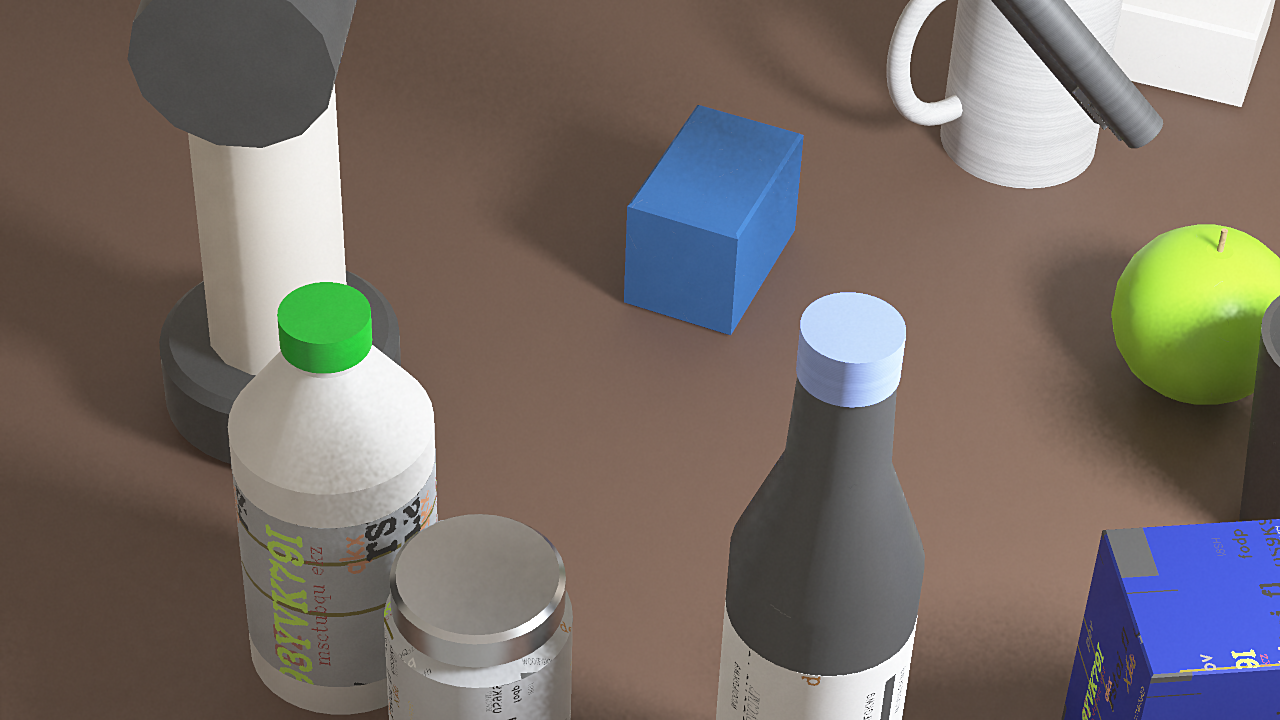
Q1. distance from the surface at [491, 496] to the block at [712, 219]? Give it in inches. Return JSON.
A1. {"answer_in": 5.7}

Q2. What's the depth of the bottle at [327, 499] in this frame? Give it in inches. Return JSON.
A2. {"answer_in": 34.0}

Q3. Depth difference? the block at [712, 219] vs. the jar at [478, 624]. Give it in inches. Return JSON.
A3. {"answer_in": 9.1}

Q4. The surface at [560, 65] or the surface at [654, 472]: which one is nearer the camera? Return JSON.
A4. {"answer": "surface at [654, 472]"}

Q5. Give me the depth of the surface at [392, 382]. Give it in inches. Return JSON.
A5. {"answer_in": 34.4}

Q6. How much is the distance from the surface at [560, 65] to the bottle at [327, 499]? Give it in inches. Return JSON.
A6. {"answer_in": 16.0}

